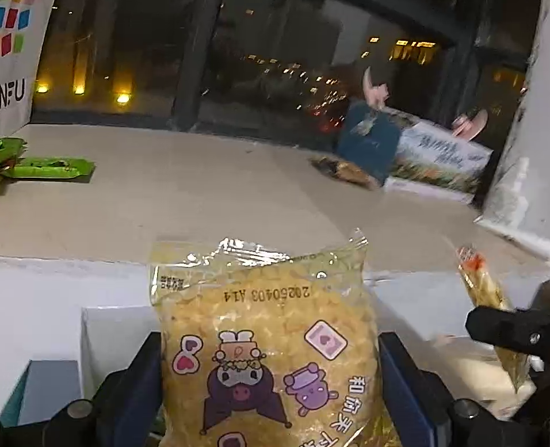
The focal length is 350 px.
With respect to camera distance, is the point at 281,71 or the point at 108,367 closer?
the point at 108,367

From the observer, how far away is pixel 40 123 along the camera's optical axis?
2.137ft

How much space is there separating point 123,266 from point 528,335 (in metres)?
0.302

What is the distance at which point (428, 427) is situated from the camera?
6.6 centimetres

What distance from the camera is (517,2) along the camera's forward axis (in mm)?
696

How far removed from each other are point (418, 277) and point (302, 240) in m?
0.154

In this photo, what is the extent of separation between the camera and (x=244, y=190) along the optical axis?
51.8cm

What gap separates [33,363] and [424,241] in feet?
1.816

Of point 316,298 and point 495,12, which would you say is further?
point 495,12

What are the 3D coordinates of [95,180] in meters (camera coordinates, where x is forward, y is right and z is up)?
(0.434, -0.242, 0.061)

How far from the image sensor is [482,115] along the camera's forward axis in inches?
29.26

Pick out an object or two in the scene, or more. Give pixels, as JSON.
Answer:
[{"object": "open white cardboard box", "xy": [91, 353]}]

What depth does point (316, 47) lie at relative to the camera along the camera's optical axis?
0.790 meters

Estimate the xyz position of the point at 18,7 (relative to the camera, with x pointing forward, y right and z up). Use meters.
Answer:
(0.419, -0.458, 0.400)

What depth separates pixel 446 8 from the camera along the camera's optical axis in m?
0.781

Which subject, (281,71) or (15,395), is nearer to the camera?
(15,395)

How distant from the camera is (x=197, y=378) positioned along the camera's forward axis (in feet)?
0.315

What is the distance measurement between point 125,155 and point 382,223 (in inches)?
17.15
